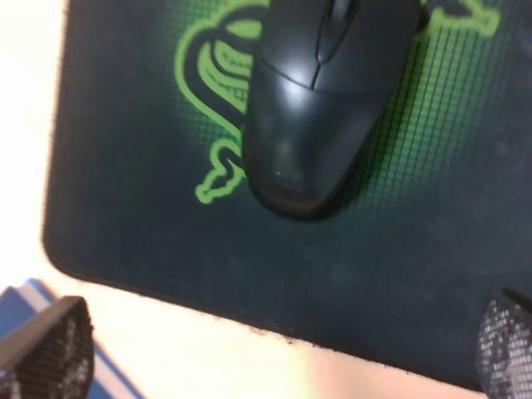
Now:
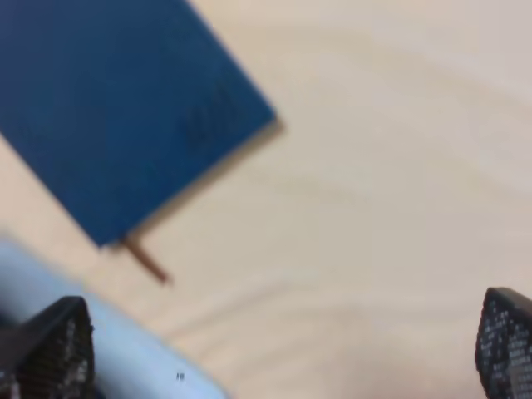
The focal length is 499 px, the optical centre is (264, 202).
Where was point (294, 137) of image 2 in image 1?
out of view
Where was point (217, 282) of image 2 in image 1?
out of view
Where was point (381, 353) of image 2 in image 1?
out of view
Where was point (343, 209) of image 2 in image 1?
out of view
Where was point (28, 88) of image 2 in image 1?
out of view
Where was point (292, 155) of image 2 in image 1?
out of view
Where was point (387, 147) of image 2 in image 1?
out of view
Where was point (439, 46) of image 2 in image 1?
out of view
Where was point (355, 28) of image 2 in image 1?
out of view
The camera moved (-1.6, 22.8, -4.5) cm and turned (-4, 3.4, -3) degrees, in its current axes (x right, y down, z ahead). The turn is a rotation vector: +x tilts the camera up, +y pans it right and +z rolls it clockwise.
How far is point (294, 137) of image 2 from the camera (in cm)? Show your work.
In image 1: out of view, so can't triangulate
Depth by eye ~ 32.0 cm
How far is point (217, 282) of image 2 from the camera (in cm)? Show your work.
In image 1: out of view, so can't triangulate
Depth by eye ~ 35.2 cm
